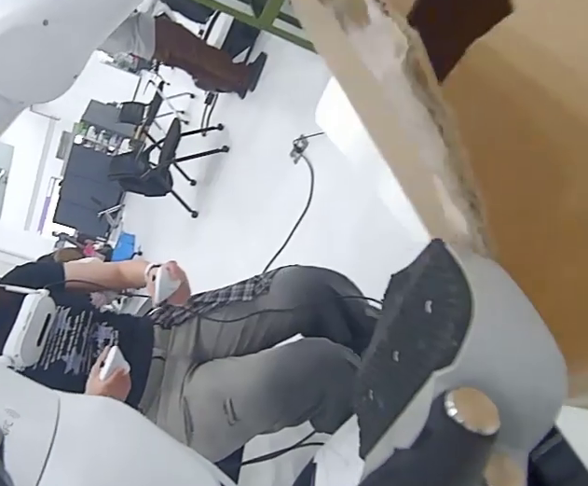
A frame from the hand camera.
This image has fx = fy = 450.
Q: How far off is the spot at [315, 313] from whoever took this picture in mm? Use a full sentence.
A: From the lens, the spot at [315, 313] is about 938 millimeters away.
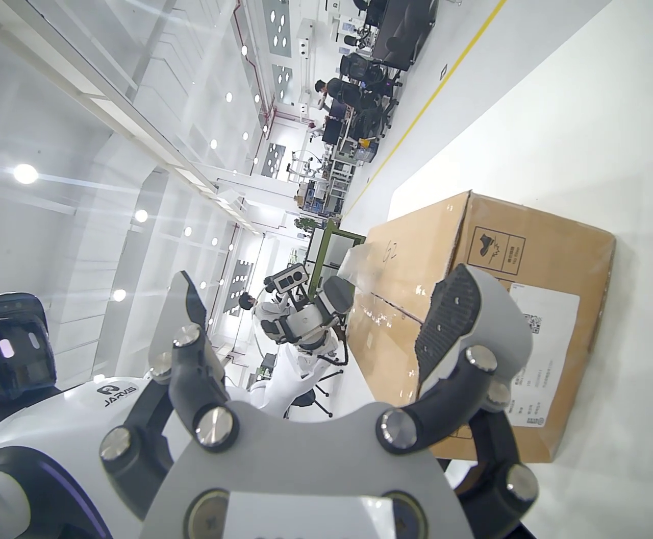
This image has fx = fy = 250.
Q: How far off is the spot at [560, 265] from whoever took this picture in mm? Use a full sentence.
A: From the lens, the spot at [560, 265] is about 201 millimeters away.
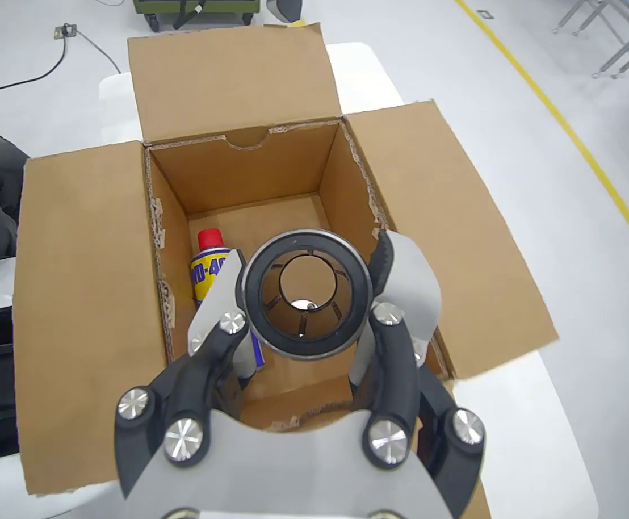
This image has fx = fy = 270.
Q: How far off is the spot at [515, 221] from whoever took this picture in mm? Use a full sentence.
A: From the lens, the spot at [515, 221] is about 1362 millimeters away.
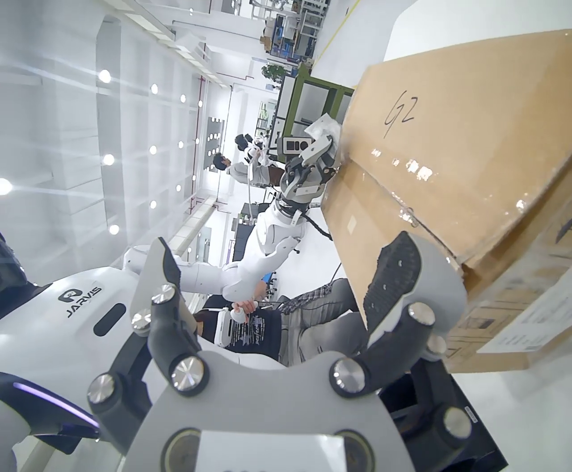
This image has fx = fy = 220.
Q: How far off is the spot at [253, 127] from whoever took this picture in mm? Use a full sentence.
A: From the lens, the spot at [253, 127] is about 6168 millimeters away.
